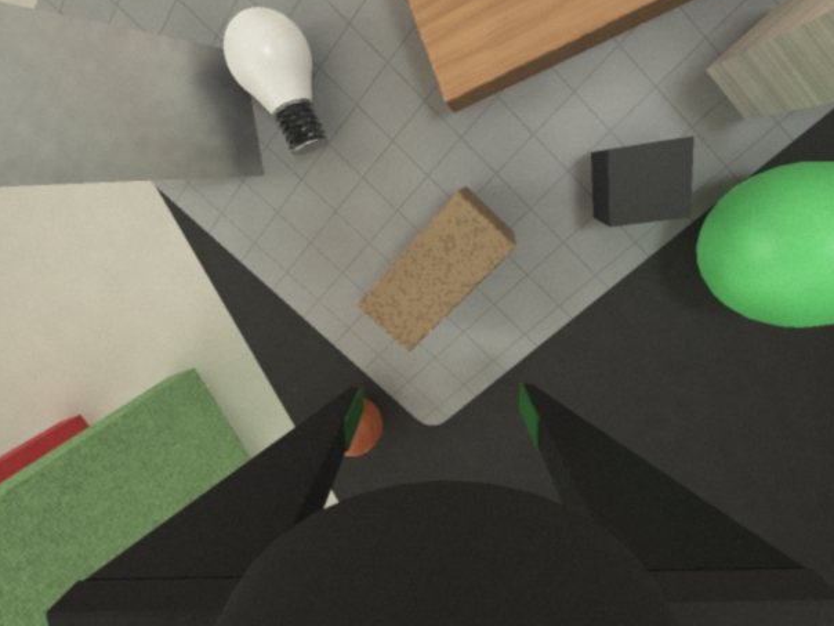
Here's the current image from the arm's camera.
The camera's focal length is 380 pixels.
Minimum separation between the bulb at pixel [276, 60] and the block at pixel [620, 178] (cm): 11.0
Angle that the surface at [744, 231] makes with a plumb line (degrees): 27
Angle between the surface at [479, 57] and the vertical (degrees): 90
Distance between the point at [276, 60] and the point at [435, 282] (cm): 10.1
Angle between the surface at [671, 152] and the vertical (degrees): 90
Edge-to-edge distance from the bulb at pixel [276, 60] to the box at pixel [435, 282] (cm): 5.5
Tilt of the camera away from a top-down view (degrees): 24
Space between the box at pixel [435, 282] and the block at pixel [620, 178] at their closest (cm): 3.5
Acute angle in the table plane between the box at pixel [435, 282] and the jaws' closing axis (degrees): 47
